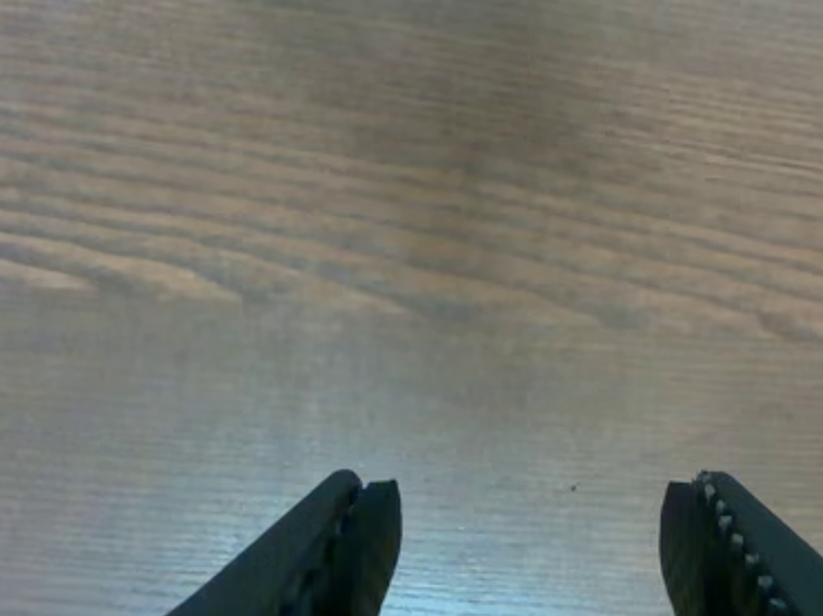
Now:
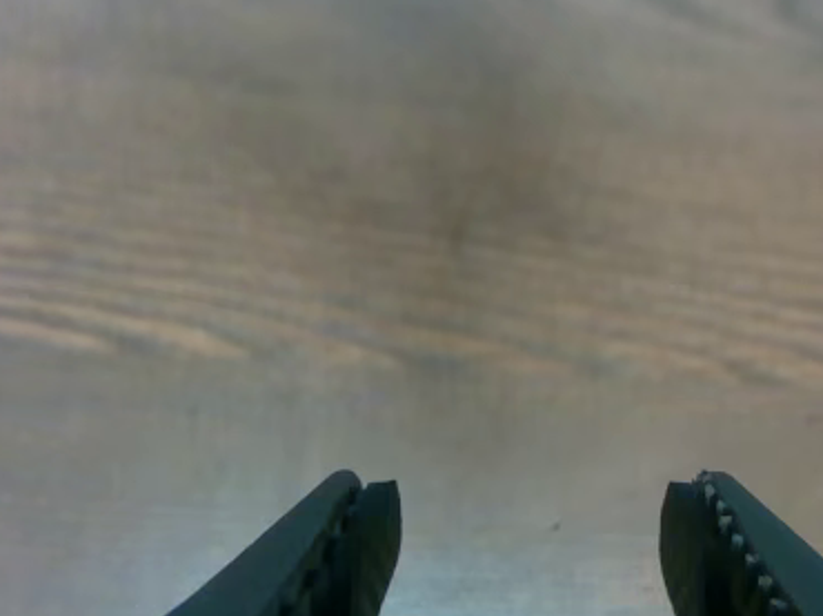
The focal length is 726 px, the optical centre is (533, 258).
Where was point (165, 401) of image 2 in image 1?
[150, 347]
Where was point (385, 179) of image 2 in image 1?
[392, 105]
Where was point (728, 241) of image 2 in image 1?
[769, 182]
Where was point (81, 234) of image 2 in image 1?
[54, 162]
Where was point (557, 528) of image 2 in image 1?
[573, 490]
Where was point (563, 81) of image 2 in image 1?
out of view
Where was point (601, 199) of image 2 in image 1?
[630, 132]
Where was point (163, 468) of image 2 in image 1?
[149, 418]
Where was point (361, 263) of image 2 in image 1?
[364, 199]
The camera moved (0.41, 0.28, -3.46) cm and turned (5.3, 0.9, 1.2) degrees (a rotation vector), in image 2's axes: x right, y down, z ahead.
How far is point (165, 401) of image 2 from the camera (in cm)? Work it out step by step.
Match in image 1: (150, 347)
Lens distortion: small
With the camera's turn undone = (150, 347) rotated by (-5.3, -0.9, -1.2) degrees = (132, 426)
Shift in x = 132 − 165 = -33 px
Pixels from centre = 132 − 533 = -401 px
Depth = (focal length × move right − pixels from centre × move ahead) / shift = (726 × 0.41 − (-401) × (-3.46)) / (-33) = (297.66 − 1387.46) / (-33) = -1089.8 / (-33) = 33.0 cm
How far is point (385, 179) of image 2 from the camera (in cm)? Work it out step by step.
Match in image 1: (392, 105)
Lens distortion: small
With the camera's turn undone = (392, 105) rotated by (-5.3, -0.9, -1.2) degrees = (380, 177)
Shift in x = 380 − 385 = -5 px, too small to triangulate
Depth by eye ≈ 38.0 cm
